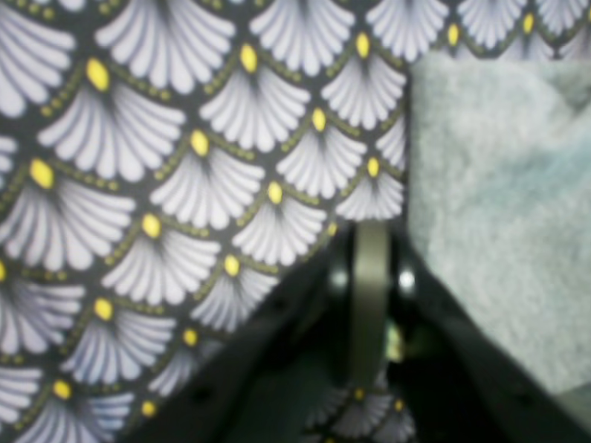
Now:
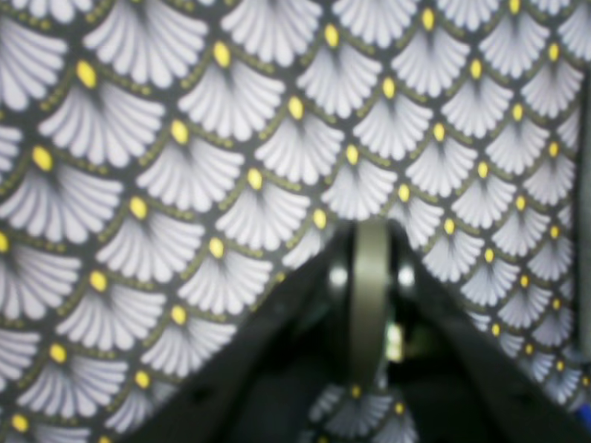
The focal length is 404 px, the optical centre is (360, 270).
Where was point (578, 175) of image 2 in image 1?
[406, 200]
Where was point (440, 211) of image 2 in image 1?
[207, 249]
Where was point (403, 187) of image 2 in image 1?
[140, 220]
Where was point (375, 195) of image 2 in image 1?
[91, 231]
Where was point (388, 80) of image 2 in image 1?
[89, 70]
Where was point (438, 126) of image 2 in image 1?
[190, 138]
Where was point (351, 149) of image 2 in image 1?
[34, 168]
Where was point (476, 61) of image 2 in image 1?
[240, 50]
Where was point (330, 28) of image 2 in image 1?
out of view
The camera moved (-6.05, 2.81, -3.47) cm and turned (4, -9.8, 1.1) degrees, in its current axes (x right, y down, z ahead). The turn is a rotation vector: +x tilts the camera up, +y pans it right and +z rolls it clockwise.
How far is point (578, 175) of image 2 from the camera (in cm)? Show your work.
Same point in image 1: (406, 200)
Lens distortion: small
Corrected for the turn = (406, 200) rotated by (-4, 9.8, -1.1) degrees = (476, 225)
Parallax in x = 476 - 578 = -102 px
Pixels from centre = 476 - 360 = 116 px
Depth = (focal length * move right - pixels from centre * move ahead) / parallax = (404 * (-6.05) - 116 * (-3.47)) / (-102) = (-2444.2 - (-402.52)) / (-102) = -2041.68 / (-102) = 20.0 cm
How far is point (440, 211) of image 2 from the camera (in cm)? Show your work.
Same point in image 1: (207, 249)
Lens distortion: small
Corrected for the turn = (207, 249) rotated by (-4, 9.8, -1.1) degrees = (282, 280)
Parallax in x = 282 - 440 = -158 px
Pixels from centre = 282 - 360 = -78 px
Depth = (focal length * move right - pixels from centre * move ahead) / parallax = (404 * (-6.05) - (-78) * (-3.47)) / (-158) = (-2444.2 - 270.66) / (-158) = -2714.86 / (-158) = 17.2 cm
